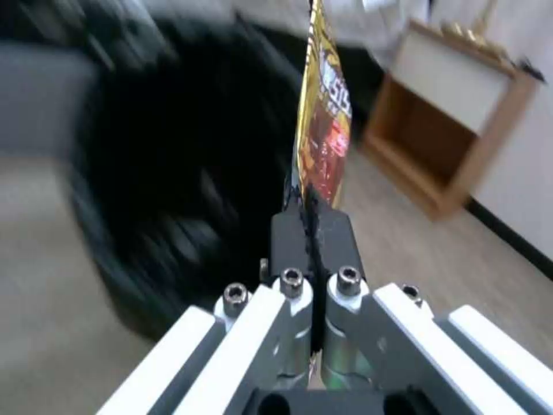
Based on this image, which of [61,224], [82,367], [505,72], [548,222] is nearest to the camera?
[82,367]

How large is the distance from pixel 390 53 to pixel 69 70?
1096 mm

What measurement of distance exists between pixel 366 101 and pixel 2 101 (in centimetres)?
124.0

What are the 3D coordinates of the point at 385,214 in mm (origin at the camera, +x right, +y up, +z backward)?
(374, -15, -967)

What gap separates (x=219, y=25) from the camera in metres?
0.306

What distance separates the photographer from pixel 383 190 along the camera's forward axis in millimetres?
1087

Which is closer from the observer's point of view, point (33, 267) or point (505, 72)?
point (33, 267)

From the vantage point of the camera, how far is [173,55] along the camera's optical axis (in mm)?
294

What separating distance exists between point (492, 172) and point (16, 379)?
4.904 ft

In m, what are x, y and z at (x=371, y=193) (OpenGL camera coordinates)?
(0.347, 0.039, -1.030)

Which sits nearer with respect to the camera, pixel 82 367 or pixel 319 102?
pixel 319 102

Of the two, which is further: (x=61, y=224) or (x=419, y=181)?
(x=419, y=181)

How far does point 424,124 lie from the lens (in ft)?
4.338

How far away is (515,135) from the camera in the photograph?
1.085 metres

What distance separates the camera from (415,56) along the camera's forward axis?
103.1 cm

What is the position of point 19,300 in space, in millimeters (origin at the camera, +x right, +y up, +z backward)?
(-384, -103, -415)

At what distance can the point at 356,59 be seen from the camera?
1082mm

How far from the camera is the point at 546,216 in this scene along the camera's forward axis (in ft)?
3.424

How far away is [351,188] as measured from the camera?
101.3 cm

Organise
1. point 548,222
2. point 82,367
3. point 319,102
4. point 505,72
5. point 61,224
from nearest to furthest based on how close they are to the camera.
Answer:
1. point 319,102
2. point 82,367
3. point 61,224
4. point 505,72
5. point 548,222

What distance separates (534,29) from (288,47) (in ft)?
2.980

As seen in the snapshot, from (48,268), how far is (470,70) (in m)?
1.178

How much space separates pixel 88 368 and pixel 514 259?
136.6 cm
